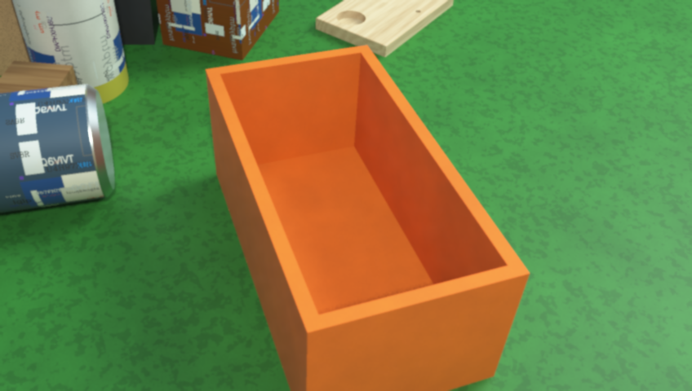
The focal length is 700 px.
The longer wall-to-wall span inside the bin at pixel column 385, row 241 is 17.2 centimeters.
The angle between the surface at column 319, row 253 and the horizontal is 0 degrees.
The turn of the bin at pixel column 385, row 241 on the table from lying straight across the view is 70 degrees.
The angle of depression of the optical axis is 43 degrees.
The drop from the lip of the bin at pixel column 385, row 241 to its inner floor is 7.0 centimeters.
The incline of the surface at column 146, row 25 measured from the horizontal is 74 degrees.
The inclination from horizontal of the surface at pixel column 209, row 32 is 90 degrees.
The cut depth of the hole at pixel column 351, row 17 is 0.7 centimeters.
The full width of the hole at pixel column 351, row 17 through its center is 2.4 centimeters.
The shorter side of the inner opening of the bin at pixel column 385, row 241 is 8.3 centimeters.
